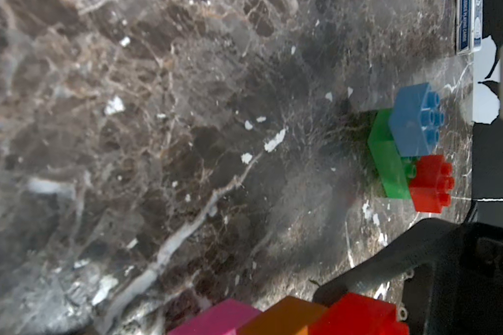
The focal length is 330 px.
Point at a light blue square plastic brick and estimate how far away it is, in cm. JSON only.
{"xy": [416, 120], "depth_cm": 20.8}
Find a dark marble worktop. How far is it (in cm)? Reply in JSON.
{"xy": [41, 180], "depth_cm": 8.5}
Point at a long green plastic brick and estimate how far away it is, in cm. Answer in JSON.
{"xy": [387, 159], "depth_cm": 24.5}
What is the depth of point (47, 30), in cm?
8.4
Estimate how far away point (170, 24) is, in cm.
11.1
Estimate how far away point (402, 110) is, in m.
0.218
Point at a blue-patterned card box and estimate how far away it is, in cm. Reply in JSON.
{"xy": [469, 10], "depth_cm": 41.7}
